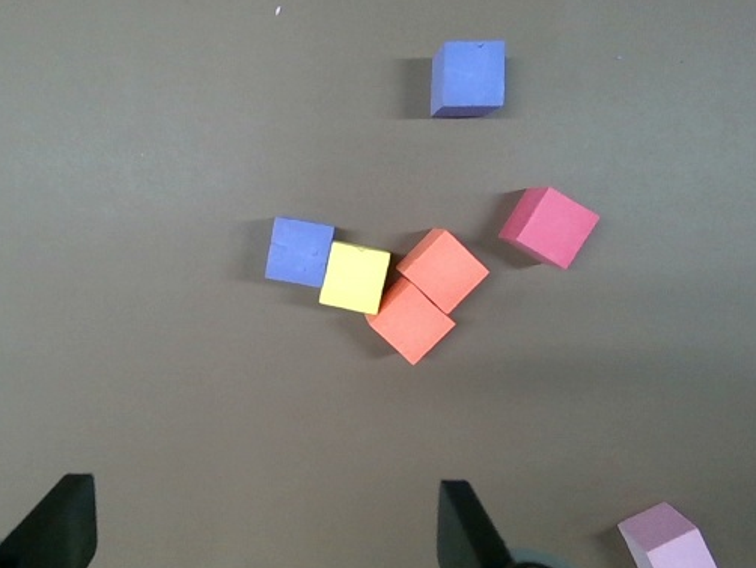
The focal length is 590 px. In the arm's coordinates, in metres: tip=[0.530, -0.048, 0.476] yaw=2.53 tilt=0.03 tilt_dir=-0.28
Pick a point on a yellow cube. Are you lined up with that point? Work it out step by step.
Yellow cube: at (354, 279)
Going straight down, the gripper lands at: (306, 303)
Gap right in the image ≈ 0.049 m
Gap up in the image ≈ 0.031 m
Image right, in the arm's axes = (cos(yaw), sin(yaw)) = (cos(2.53), sin(2.53)) = (-0.819, 0.574)
Image up, in the arm's axes = (-sin(yaw), cos(yaw)) = (-0.574, -0.819)
Move = gap right × image right + gap up × image up = 0.049 × (-0.819, 0.574) + 0.031 × (-0.574, -0.819) = (-0.058, 0.003) m
Goal = tip + move = (0.530, -0.048) + (-0.058, 0.003) = (0.472, -0.045) m
Distance to move = √((-0.058)² + 0.003²) = 0.058 m
Lined up (within 0.02 m)? 0.058 ≥ 0.02, so no
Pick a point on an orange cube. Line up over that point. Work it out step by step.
Orange cube: at (411, 324)
Going straight down, the gripper lands at: (306, 303)
Gap right in the image ≈ 0.106 m
Gap up in the image ≈ -0.016 m
Image right, in the arm's axes = (cos(yaw), sin(yaw)) = (cos(2.53), sin(2.53)) = (-0.819, 0.574)
Image up, in the arm's axes = (-sin(yaw), cos(yaw)) = (-0.574, -0.819)
Move = gap right × image right + gap up × image up = 0.106 × (-0.819, 0.574) + (-0.016) × (-0.574, -0.819) = (-0.078, 0.074) m
Goal = tip + move = (0.530, -0.048) + (-0.078, 0.074) = (0.452, 0.026) m
Distance to move = √((-0.078)² + 0.074²) = 0.108 m
Lined up before moving (within 0.02 m)? 0.108 ≥ 0.02, so no
